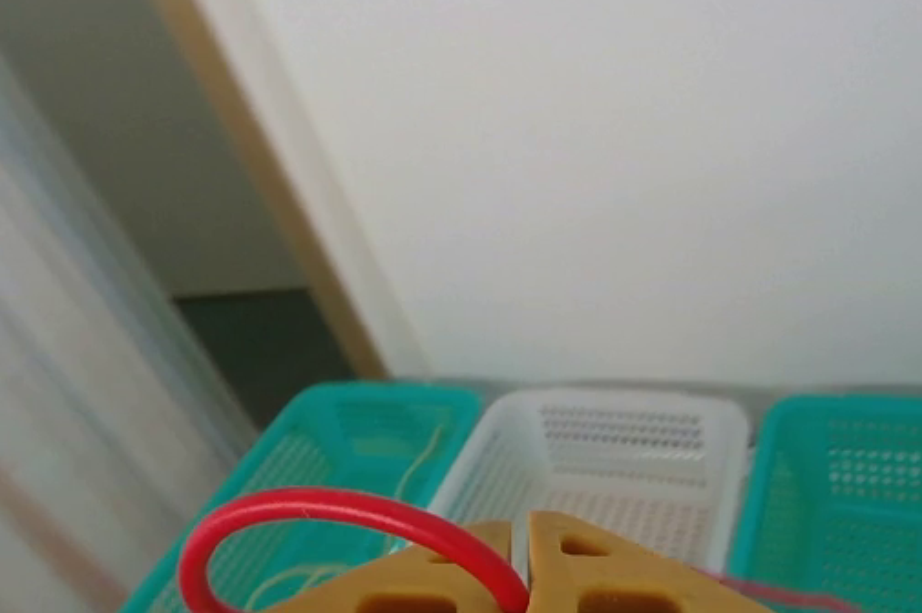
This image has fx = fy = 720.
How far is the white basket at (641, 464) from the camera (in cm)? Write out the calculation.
Physical size ≈ 26.7 cm
Opposite edges: (444, 480), (742, 480)
Size in pixels = 742 - 444 = 298 px
Depth = focal length · physical size / size in pixels = 720 · 26.7 / 298 = 64.5 cm
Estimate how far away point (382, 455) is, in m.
0.871
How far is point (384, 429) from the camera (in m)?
0.859
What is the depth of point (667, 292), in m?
0.720
